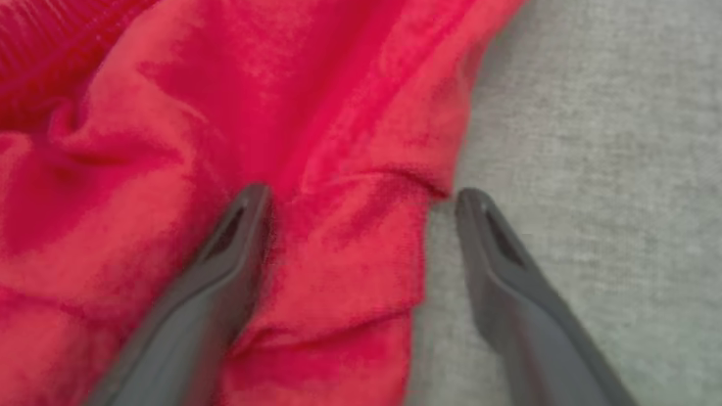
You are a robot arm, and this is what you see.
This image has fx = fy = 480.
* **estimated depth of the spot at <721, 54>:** 105 millimetres
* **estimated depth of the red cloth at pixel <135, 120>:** 97 millimetres
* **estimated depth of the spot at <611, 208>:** 91 millimetres
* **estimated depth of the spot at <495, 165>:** 101 millimetres
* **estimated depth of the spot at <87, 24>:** 123 millimetres
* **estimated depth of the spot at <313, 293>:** 88 millimetres
